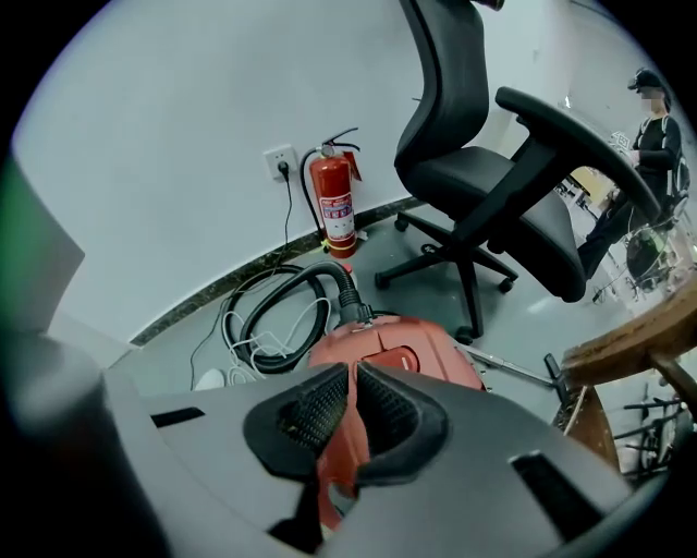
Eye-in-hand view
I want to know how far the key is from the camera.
I can't spot any key.

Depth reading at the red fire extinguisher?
0.526 m

